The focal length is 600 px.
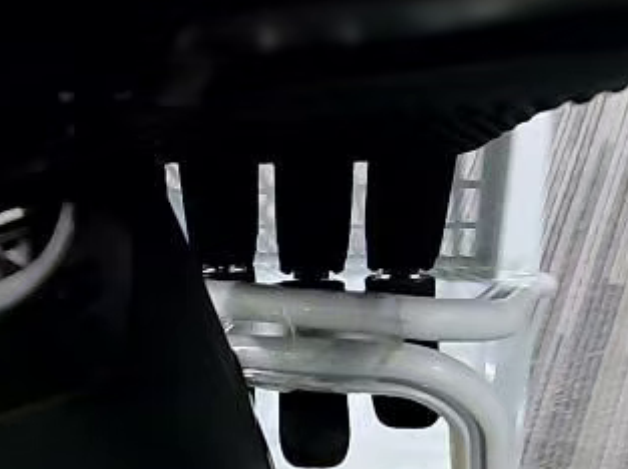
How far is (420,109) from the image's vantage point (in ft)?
0.217

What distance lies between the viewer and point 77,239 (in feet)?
0.187

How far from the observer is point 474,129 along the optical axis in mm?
75

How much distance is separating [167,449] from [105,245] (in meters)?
0.023

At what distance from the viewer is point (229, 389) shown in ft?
0.230

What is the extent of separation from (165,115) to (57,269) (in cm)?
1.8

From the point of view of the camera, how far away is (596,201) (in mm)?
728

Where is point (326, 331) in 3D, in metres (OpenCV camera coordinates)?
(0.002, 0.017, 0.105)

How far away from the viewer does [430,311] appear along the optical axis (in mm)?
107

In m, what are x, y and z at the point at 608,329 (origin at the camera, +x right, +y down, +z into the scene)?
(0.300, 0.100, 0.639)

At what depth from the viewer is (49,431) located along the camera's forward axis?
0.056 meters

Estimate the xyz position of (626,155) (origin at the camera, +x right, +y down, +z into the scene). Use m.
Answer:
(0.354, -0.084, 0.752)

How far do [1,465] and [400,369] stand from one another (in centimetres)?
7.0

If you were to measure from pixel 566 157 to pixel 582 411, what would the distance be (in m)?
0.316

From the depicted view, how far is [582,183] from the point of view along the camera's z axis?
74.6cm

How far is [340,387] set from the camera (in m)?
0.110

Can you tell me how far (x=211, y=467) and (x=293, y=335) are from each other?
4.2 cm
